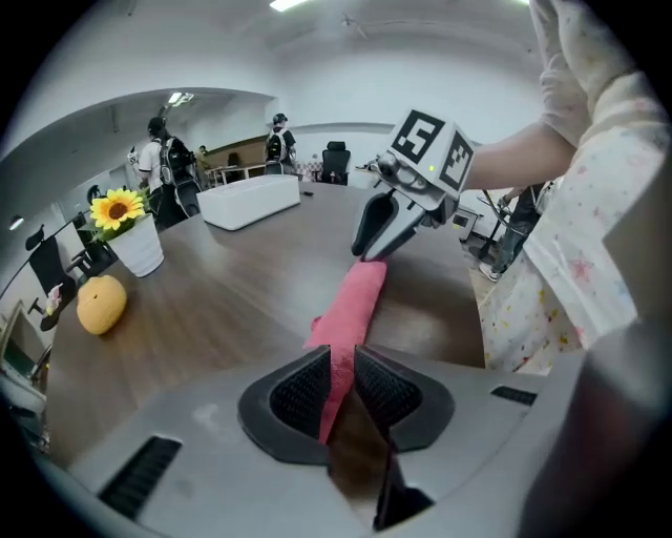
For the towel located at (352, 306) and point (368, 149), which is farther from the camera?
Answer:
Point (368, 149) sits farther back.
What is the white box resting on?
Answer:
The brown wooden table.
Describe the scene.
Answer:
A gripper in the foreground holds one end of a red-pink cloth over a brown wooden table, while a second gripper with black-and-white markers, held by a person, is at the other end. A potted sunflower, a round yellow-orange object and a white box are also on the table. People and office chairs are visible in the room behind.
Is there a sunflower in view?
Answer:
Yes, there is a sunflower in a white pot.
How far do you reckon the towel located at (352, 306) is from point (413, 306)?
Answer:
Roughly 8.9 centimetres in a straight line.
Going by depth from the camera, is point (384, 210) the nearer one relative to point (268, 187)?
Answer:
Yes.
